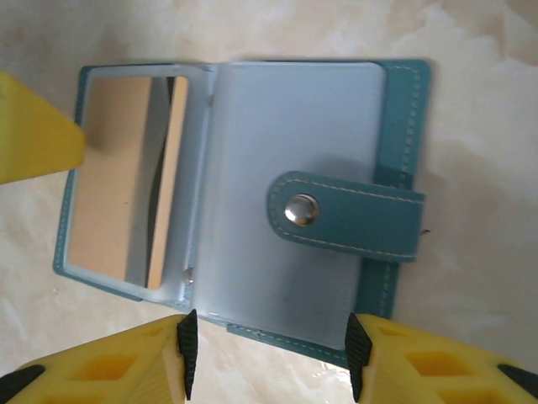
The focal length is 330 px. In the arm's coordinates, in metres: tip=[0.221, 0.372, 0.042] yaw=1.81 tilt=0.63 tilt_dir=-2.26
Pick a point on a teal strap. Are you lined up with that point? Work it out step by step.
Teal strap: pixel (370, 219)
Going straight down, the gripper lands at: (295, 311)
Offset right in the image ≈ 0.026 m
Offset up in the image ≈ 0.032 m
Image right, in the arm's axes = (cos(yaw), sin(yaw)) = (cos(1.81), sin(1.81)) = (-0.237, 0.972)
Image up, in the arm's axes = (-sin(yaw), cos(yaw)) = (-0.972, -0.237)
Move = offset right × image right + offset up × image up = 0.026 × (-0.237, 0.972) + 0.032 × (-0.972, -0.237) = (-0.037, 0.018) m
Target = tip + move = (0.221, 0.372) + (-0.037, 0.018) = (0.184, 0.390) m
Length of the move = √((-0.037)² + 0.018²) = 0.041 m
Lined up (within 0.02 m)? 0.041 ≥ 0.02, so no
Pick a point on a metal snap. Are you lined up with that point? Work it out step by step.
Metal snap: pixel (302, 211)
Going straight down, the gripper lands at: (295, 311)
Offset right in the image ≈ 0.005 m
Offset up in the image ≈ 0.034 m
Image right, in the arm's axes = (cos(yaw), sin(yaw)) = (cos(1.81), sin(1.81)) = (-0.237, 0.972)
Image up, in the arm's axes = (-sin(yaw), cos(yaw)) = (-0.972, -0.237)
Move = offset right × image right + offset up × image up = 0.005 × (-0.237, 0.972) + 0.034 × (-0.972, -0.237) = (-0.034, -0.003) m
Target = tip + move = (0.221, 0.372) + (-0.034, -0.003) = (0.187, 0.369) m
Length of the move = √((-0.034)² + (-0.003)²) = 0.034 m
Lined up (within 0.02 m)? 0.034 ≥ 0.02, so no
